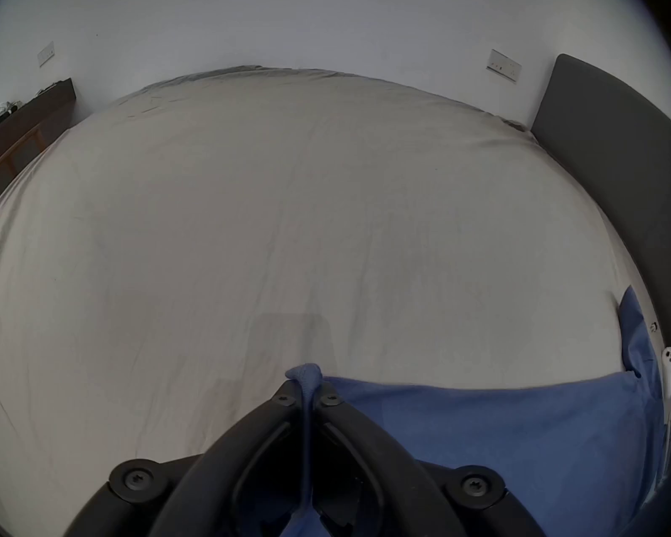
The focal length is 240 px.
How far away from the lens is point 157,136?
0.30 metres

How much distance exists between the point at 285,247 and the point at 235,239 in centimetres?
4.2

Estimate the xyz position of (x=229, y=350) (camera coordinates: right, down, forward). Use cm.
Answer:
(-6.4, 5.0, 13.1)

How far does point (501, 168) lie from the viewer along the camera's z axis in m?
0.37

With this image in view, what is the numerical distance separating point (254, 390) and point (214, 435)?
3.6 centimetres

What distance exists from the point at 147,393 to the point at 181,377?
1.07 inches

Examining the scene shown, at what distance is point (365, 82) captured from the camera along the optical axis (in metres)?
0.65

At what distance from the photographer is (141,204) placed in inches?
7.68

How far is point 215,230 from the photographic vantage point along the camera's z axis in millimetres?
185

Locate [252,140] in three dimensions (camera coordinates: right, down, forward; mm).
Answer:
(-111, -181, 291)

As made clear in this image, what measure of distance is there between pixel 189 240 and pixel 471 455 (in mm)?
263

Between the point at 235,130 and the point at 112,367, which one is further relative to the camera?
the point at 235,130

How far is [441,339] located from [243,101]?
0.55 meters

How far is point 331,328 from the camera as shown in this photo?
0.492 feet

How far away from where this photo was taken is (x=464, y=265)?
0.20m

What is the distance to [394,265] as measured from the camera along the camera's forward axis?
0.617ft

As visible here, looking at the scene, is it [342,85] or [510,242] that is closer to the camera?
[510,242]

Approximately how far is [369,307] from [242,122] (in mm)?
364

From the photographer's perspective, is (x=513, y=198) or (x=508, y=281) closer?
(x=508, y=281)

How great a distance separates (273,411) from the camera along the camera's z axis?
2.96 inches

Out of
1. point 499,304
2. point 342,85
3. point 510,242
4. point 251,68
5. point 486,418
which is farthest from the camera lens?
point 251,68

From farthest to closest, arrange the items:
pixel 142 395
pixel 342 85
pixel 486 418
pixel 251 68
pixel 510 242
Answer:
pixel 251 68
pixel 342 85
pixel 510 242
pixel 486 418
pixel 142 395

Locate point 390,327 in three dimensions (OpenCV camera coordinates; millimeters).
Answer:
(37, 39, 156)
